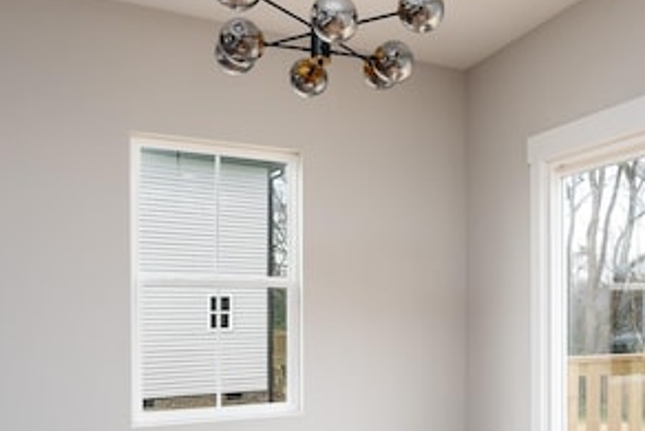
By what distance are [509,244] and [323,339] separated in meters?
1.20

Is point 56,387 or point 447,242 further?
point 447,242

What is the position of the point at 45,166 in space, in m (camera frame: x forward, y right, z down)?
(3.54, -1.27, -0.21)

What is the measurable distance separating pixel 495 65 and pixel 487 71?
10cm

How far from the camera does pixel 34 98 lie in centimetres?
356

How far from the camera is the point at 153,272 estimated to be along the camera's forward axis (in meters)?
3.73

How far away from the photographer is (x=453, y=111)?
4.34m

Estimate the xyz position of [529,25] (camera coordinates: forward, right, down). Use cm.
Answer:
(366, 112, -101)

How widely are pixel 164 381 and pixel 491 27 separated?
8.39 ft

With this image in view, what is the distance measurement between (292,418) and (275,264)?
0.88 metres

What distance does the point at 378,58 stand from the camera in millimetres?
2202

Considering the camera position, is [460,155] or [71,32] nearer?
[71,32]

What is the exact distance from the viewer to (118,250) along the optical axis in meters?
3.60

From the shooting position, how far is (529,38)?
374cm

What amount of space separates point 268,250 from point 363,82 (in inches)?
44.2

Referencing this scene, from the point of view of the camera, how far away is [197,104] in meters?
3.81

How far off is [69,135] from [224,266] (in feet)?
3.16

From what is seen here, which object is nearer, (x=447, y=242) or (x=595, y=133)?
(x=595, y=133)

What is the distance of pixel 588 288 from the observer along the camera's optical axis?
328cm

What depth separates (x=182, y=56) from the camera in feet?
12.5

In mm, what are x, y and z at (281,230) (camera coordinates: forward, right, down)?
(3986, -209, 100)
